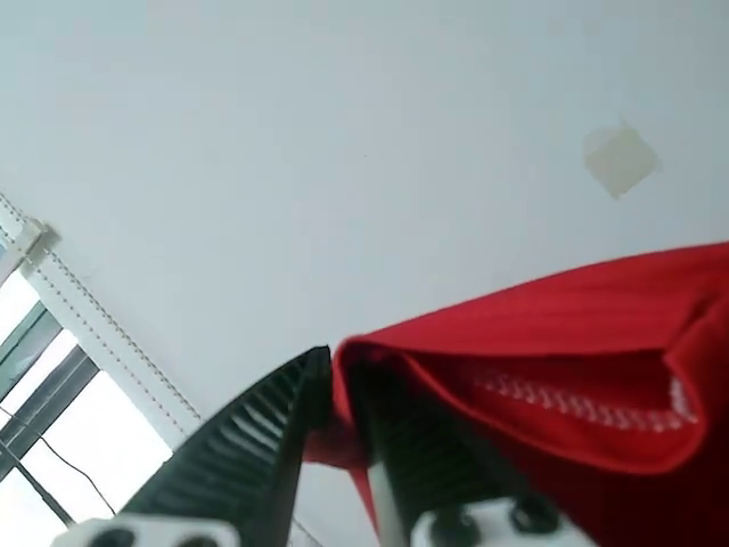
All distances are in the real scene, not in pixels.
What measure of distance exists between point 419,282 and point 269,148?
277 millimetres

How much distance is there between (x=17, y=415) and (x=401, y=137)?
925mm

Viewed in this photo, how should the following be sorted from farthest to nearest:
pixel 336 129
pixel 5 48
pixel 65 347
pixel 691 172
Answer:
1. pixel 65 347
2. pixel 5 48
3. pixel 336 129
4. pixel 691 172

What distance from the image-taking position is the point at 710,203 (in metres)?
0.546

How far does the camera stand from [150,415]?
78.0 centimetres

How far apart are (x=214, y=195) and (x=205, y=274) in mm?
114

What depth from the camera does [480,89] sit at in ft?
2.025

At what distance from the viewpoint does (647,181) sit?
563mm

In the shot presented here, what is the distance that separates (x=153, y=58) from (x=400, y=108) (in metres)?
0.387

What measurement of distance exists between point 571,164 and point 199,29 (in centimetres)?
53.9

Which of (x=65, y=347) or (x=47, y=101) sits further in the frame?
(x=65, y=347)

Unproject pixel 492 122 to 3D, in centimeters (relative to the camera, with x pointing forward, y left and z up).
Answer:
(61.5, -15.5, 18.1)

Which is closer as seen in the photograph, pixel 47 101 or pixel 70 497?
pixel 47 101

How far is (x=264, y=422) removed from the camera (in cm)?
10.3

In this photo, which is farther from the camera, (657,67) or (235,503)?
(657,67)

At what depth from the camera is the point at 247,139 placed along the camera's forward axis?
717mm

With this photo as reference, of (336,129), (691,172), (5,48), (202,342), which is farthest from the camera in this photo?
(5,48)

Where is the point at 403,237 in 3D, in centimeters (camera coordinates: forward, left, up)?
(65.5, -5.2, 4.7)

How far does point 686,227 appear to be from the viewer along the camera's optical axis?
21.88 inches

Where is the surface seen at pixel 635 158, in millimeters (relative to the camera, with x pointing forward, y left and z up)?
(561, -296, 126)

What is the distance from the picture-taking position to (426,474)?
3.54 inches

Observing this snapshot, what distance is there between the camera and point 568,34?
1.909 ft

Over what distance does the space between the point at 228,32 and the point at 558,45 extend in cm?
43.7
